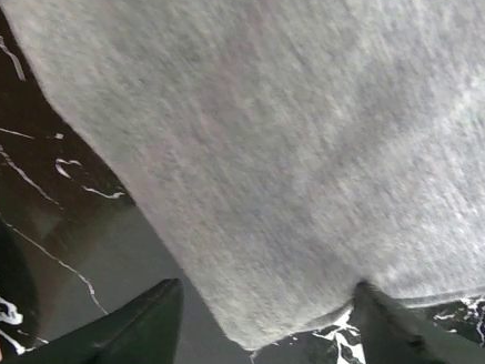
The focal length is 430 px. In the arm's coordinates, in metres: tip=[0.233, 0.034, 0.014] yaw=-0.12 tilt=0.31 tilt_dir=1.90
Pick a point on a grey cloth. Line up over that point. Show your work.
Grey cloth: pixel (314, 128)
Where the gripper would land: (271, 279)
Gap right in the picture ≈ 0.011 m
Gap up in the picture ≈ 0.057 m
Picture right, in the arm's axes = (cos(yaw), sin(yaw)) = (cos(-0.12), sin(-0.12)) = (0.993, -0.120)
Picture up, in the arm's axes = (-sin(yaw), cos(yaw)) = (0.120, 0.993)
Move = gap right · picture right + gap up · picture up = 0.011 · (0.993, -0.120) + 0.057 · (0.120, 0.993) = (0.018, 0.055) m
New position = tip + move = (0.233, 0.034) + (0.018, 0.055) = (0.251, 0.089) m
Distance to move = √(0.018² + 0.055²) = 0.058 m
Lined up before moving (within 0.02 m)? 0.058 ≥ 0.02, so no
